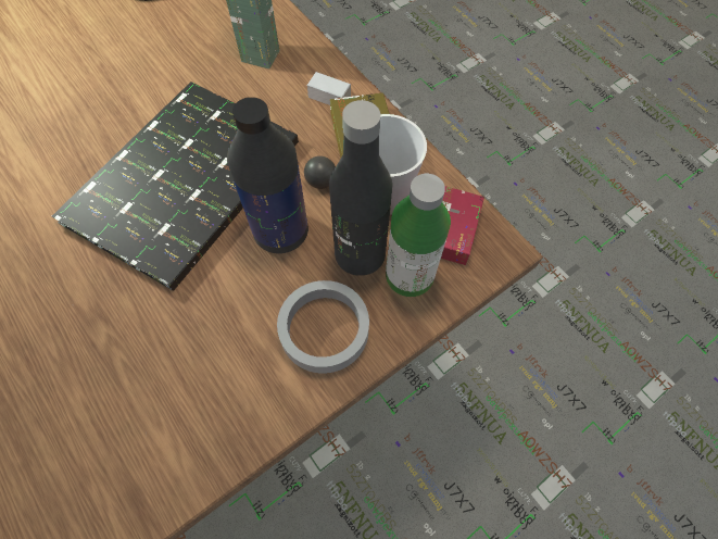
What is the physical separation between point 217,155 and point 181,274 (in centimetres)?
16.2

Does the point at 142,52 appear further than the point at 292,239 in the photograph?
Yes

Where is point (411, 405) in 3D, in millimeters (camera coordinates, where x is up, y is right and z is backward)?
(-325, 125, -1252)

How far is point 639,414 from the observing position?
4.068ft

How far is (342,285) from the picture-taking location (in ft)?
1.898

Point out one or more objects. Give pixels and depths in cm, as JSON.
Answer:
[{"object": "bottle", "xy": [417, 237], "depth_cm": 48.5}, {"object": "ball", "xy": [318, 172], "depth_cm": 63.0}]

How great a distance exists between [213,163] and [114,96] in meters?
0.191

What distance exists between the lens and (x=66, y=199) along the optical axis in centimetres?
65.4

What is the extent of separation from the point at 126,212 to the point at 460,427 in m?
0.899

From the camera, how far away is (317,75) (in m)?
0.714

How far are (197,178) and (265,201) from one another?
0.169 meters

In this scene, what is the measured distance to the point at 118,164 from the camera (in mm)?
659

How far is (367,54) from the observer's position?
5.785 feet

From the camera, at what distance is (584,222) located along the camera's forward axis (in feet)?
4.853

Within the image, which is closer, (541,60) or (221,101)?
(221,101)

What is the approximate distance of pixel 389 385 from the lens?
1.274 meters

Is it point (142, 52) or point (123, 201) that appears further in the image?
point (142, 52)

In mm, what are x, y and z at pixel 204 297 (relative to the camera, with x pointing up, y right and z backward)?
(-31, -170, -598)
